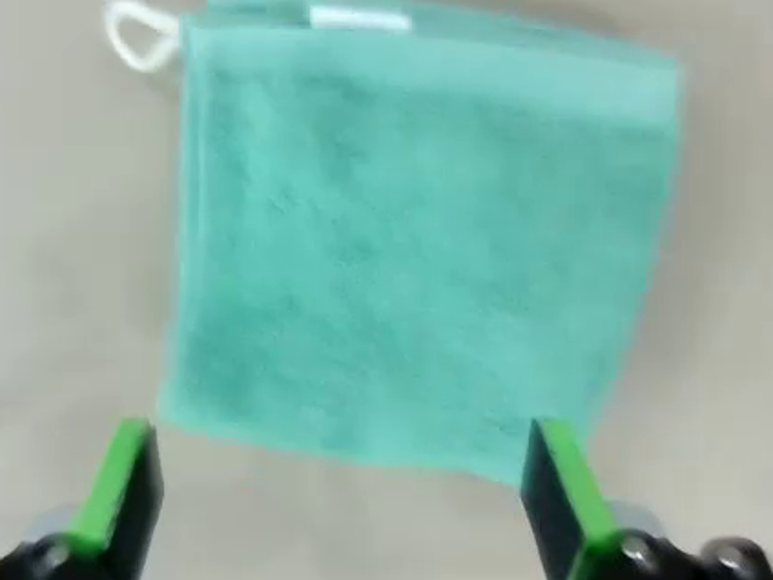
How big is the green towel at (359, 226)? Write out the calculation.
Real size: about 18.7 cm
Edge pixels: (179, 200), (651, 269)
Size in pixels = sqrt((651 - 179)^2 + (269 - 200)^2) = 477 px
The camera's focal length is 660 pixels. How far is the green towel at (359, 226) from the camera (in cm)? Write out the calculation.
Depth = focal length * real size / size in pixels = 660 * 18.7 / 477 = 25.9 cm
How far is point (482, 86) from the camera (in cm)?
21.6
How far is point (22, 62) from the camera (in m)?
0.264
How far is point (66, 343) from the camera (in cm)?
30.8
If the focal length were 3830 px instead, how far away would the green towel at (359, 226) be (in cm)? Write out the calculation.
Depth = focal length * real size / size in pixels = 3830 * 18.7 / 477 = 150.1 cm
